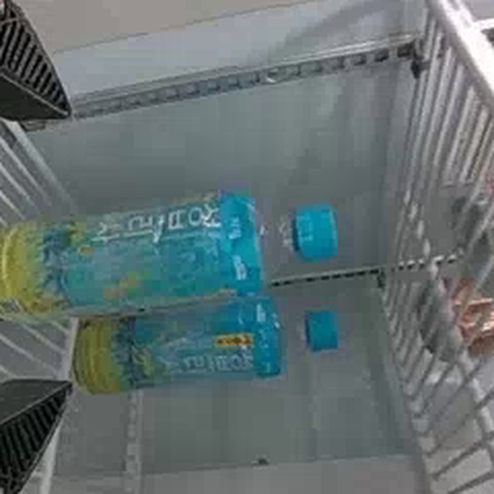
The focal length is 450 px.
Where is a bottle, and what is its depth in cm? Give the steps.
Pixel: (118, 262)
Edge pixels: (152, 208), (166, 306)
Apparent size = sqrt((166 - 152)^2 + (306 - 208)^2) = 99 px
Physical size: about 5.7 cm
Distance from the camera = focal length * physical size / apparent size = 450 * 5.7 / 99 = 25.9 cm
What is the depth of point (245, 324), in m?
0.331
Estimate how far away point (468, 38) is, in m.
0.211
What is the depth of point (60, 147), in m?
0.339
